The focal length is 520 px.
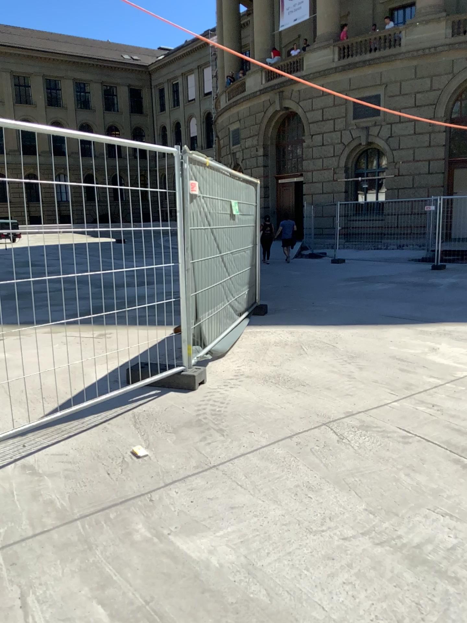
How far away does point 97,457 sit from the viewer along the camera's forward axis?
315 cm

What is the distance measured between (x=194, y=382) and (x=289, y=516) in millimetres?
2100

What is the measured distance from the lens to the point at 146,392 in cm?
425

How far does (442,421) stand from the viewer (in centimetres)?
364

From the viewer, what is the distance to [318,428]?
3.52 meters

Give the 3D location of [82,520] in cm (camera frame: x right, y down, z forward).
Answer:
(-74, 102, 251)

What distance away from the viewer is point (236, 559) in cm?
221

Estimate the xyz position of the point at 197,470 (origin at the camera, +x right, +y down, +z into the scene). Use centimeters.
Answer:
(-22, 93, 299)

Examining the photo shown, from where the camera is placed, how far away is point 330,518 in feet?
8.16

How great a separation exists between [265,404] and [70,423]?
144 cm

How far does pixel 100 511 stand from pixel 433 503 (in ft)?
5.47

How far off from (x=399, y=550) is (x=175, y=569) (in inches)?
38.1

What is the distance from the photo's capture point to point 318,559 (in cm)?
220

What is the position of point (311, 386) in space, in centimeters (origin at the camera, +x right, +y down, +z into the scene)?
(65, 65, 438)

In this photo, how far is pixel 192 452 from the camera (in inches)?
126

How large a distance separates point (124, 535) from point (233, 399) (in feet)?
6.00

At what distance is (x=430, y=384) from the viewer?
173 inches
